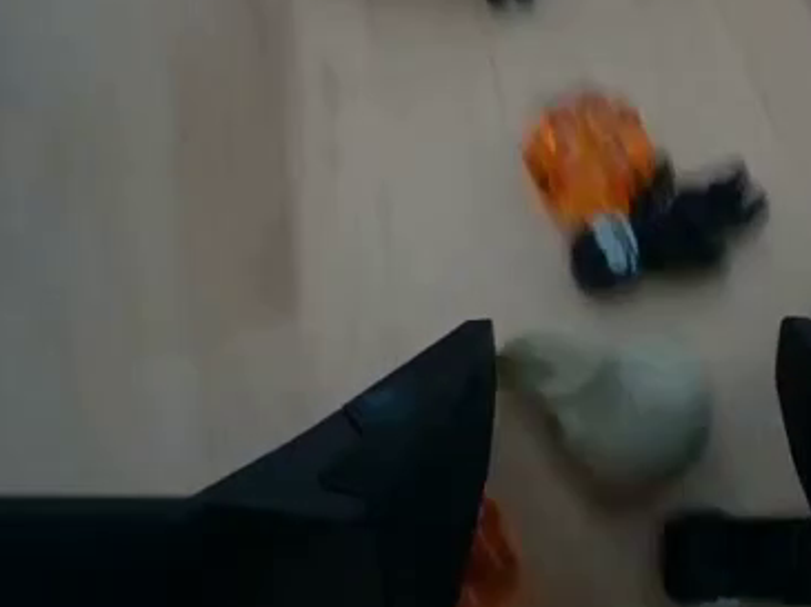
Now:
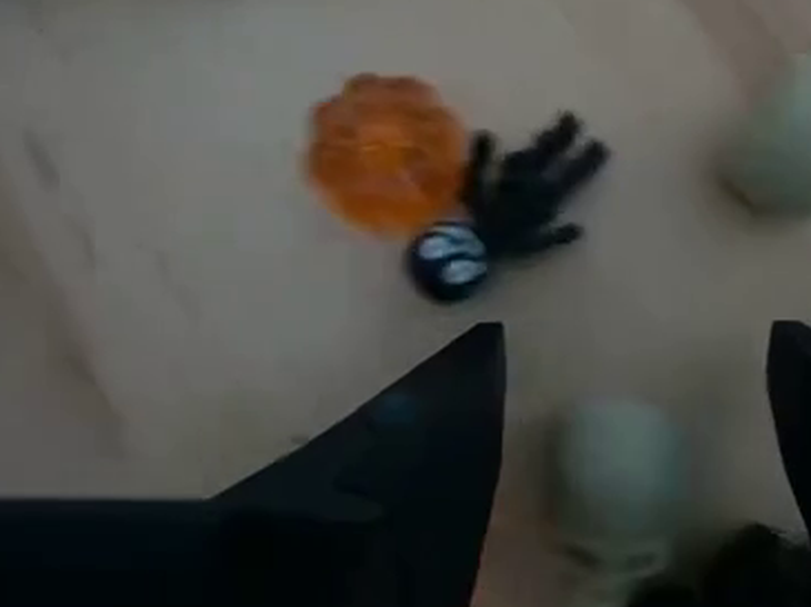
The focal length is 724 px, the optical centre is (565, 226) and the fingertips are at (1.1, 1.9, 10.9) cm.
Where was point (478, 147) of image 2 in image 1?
[659, 171]
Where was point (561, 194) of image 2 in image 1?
[718, 226]
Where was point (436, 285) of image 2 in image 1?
[590, 272]
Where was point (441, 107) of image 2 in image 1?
[638, 121]
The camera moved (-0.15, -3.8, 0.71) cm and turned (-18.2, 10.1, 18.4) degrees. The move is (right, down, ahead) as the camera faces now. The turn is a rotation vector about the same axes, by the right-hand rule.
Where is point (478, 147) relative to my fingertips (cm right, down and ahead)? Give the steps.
Same point in image 1: (659, 171)
Lens distortion: small
Without the rotation = (659, 171) rotated by (18.2, -10.1, -18.4) degrees = (471, -79)
Parallax in y = -79 - 147 = -226 px
Pixels from centre = -79 - 226 = -305 px
Depth = (focal length · move down - pixels from centre · move ahead) / parallax = (724 · (-3.8) - (-305) · 0.71) / (-226) = (-2751.2 - (-216.55)) / (-226) = -2534.65 / (-226) = 11.2 cm
Right of the camera = (x - centre x) · depth / focal length = (478 - 565) · 11.2 / 724 = -1.3 cm
Down from the camera = (y - centre y) · depth / focal length = (147 - 226) · 11.2 / 724 = -1.2 cm
From the fingertips = (right, down, depth) - fingertips = (-1.3, -1.2, 11.2) - (1.1, 1.9, 10.9) = (-2.4, -3.1, 0.3) cm
Between the fingers? no
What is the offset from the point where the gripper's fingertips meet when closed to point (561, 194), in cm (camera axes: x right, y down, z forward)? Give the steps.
Same point in image 1: (718, 226)
Lens distortion: small
Without the rotation = (718, 226) rotated by (18.2, -10.1, -18.4) degrees = (548, -37)
Parallax in y = -37 - 194 = -231 px
Pixels from centre = -37 - 226 = -263 px
Depth = (focal length · move down - pixels from centre · move ahead) / parallax = (724 · (-3.8) - (-263) · 0.71) / (-231) = (-2751.2 - (-186.73)) / (-231) = -2564.47 / (-231) = 11.1 cm
Right of the camera = (x - centre x) · depth / focal length = (561 - 565) · 11.1 / 724 = -0.1 cm
Down from the camera = (y - centre y) · depth / focal length = (194 - 226) · 11.1 / 724 = -0.5 cm
From the fingertips = (right, down, depth) - fingertips = (-0.1, -0.5, 11.1) - (1.1, 1.9, 10.9) = (-1.2, -2.4, 0.2) cm
Between the fingers? no
